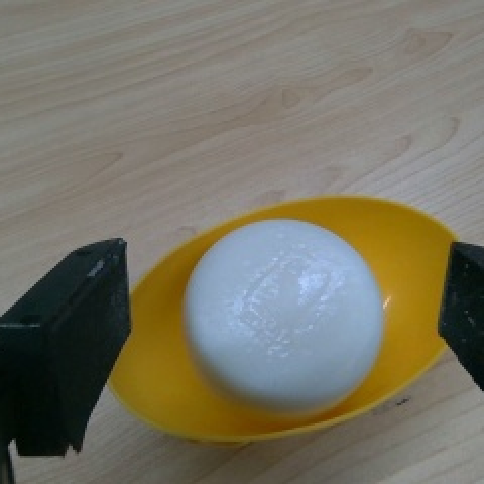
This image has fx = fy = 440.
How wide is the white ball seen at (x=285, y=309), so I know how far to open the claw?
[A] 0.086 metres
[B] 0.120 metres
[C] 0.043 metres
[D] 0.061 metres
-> [D]
